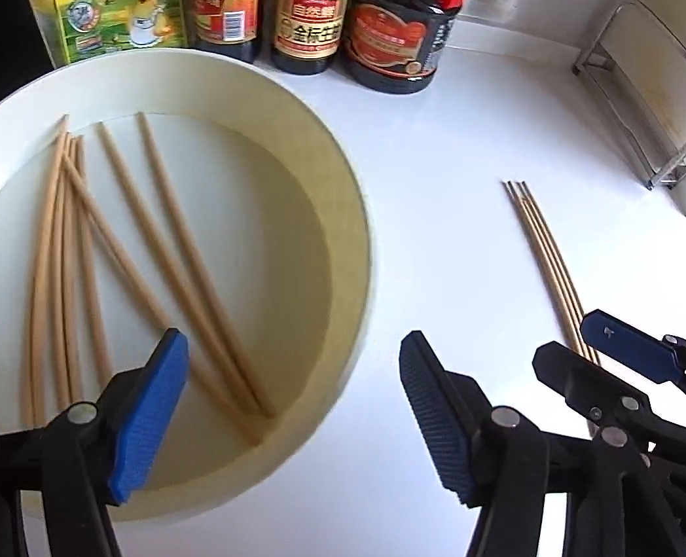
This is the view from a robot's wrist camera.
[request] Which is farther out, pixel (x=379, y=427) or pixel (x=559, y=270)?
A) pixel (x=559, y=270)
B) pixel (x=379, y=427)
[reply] A) pixel (x=559, y=270)
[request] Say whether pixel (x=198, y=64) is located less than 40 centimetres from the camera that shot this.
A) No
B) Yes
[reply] B) Yes
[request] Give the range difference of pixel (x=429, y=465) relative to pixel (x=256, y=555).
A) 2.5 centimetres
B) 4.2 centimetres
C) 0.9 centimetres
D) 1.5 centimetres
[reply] B) 4.2 centimetres
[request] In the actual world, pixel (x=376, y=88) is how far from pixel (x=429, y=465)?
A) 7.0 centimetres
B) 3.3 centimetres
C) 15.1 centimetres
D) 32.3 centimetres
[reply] D) 32.3 centimetres
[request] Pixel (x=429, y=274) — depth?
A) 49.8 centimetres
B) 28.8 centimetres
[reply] B) 28.8 centimetres
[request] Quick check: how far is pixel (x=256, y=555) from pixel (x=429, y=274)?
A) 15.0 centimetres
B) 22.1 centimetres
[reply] B) 22.1 centimetres
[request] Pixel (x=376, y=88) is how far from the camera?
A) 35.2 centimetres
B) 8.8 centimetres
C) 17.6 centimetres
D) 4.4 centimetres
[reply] A) 35.2 centimetres
